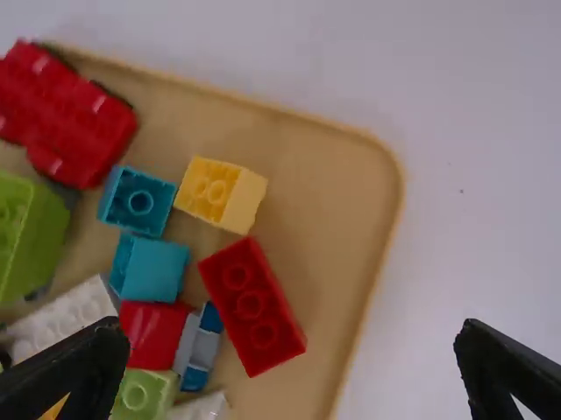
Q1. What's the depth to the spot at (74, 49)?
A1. Approx. 21.7 cm.

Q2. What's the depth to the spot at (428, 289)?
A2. Approx. 18.8 cm.

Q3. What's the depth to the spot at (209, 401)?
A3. Approx. 18.9 cm.

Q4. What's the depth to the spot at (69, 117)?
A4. Approx. 19.4 cm.

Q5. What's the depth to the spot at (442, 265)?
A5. Approx. 18.9 cm.

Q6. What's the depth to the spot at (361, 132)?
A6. Approx. 19.1 cm.

